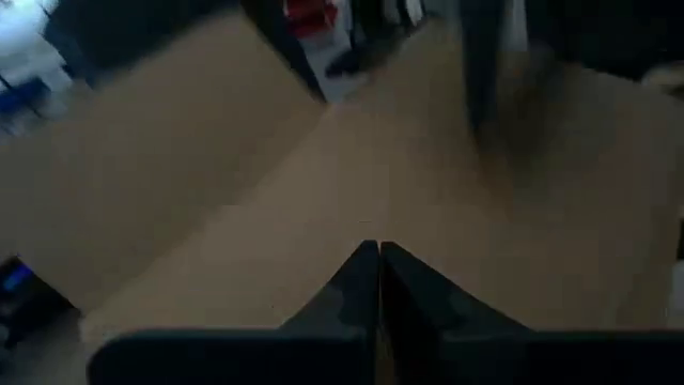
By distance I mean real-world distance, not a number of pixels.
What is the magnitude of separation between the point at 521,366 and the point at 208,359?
0.032 metres

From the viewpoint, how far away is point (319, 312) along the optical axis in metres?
0.062

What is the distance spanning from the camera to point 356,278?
0.077 m

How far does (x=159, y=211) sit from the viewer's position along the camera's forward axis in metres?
0.167

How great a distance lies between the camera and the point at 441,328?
5.8 centimetres

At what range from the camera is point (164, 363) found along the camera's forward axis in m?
0.035

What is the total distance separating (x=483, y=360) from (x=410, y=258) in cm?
4.8

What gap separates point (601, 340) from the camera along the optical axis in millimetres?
34

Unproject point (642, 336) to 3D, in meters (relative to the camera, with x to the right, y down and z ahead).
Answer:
(0.030, 0.014, 0.035)

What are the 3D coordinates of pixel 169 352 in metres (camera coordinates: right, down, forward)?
(-0.017, 0.016, 0.034)

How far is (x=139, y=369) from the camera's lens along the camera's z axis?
0.115 feet

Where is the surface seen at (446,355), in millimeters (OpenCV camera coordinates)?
(16, 25, 54)

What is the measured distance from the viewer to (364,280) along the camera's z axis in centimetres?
7.6

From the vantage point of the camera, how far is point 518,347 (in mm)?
36
